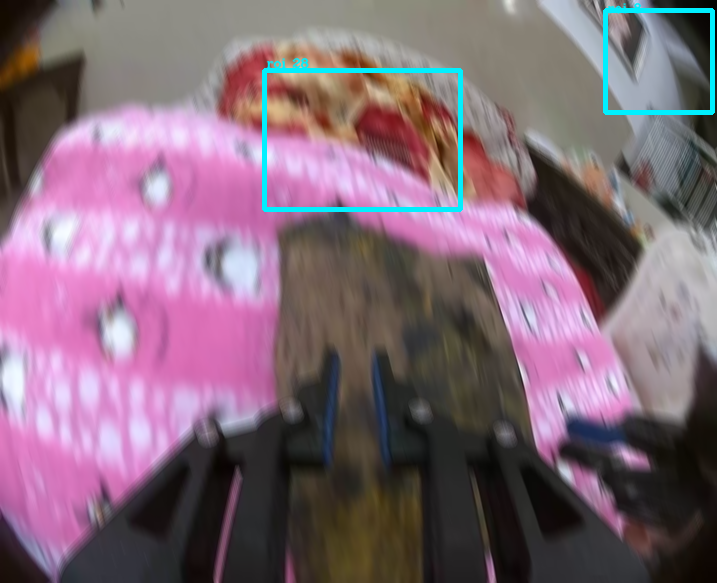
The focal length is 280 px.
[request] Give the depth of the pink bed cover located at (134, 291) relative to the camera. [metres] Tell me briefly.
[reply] Roughly 0.156 metres from the viewpoint.
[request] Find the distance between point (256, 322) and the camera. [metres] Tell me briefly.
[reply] Approximately 0.196 metres.
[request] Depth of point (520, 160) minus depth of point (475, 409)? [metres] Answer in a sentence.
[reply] Point (520, 160) sits 0.758 metres further back.
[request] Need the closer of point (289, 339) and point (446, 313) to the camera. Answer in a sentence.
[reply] The nearer one is point (289, 339).
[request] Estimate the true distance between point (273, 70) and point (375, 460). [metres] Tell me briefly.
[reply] Roughly 0.699 metres in a straight line.
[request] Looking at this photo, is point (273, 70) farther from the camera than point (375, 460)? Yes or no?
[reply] yes
